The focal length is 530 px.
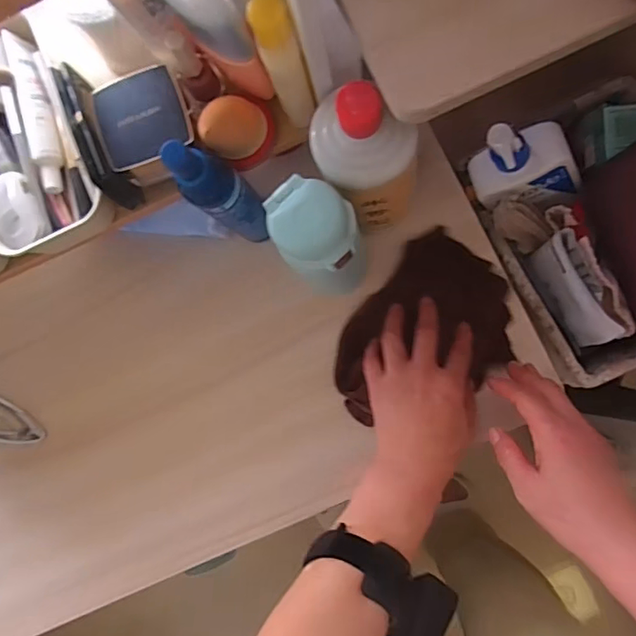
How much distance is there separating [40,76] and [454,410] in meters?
0.433

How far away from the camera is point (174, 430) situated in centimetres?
55.7

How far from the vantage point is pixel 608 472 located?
13.75 inches

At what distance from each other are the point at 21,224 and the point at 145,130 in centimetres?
12.5

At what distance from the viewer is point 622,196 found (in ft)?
1.645

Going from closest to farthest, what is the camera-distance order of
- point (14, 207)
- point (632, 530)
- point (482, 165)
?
point (632, 530) < point (14, 207) < point (482, 165)

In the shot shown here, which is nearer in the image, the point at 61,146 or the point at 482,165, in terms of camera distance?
the point at 61,146

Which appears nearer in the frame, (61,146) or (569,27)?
(569,27)

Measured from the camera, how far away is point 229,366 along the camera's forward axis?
551 millimetres

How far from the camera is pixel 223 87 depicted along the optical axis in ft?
1.461

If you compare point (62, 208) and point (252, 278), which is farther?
point (252, 278)

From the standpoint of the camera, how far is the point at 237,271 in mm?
539

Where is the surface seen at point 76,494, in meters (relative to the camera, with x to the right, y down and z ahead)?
(-0.254, 0.185, 0.552)

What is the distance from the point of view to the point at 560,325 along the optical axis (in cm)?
53.0

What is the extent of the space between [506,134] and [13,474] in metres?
0.587

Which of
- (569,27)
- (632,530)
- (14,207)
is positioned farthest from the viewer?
(14,207)

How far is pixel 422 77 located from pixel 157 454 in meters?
0.443

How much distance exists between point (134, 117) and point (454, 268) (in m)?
0.307

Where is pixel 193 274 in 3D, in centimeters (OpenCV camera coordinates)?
(-13.0, -4.6, 54.5)

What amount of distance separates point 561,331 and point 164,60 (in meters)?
0.438

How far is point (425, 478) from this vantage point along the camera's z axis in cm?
37.9

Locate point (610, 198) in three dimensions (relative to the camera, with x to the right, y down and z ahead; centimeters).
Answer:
(28.6, -11.7, 51.4)

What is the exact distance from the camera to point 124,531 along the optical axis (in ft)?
1.774
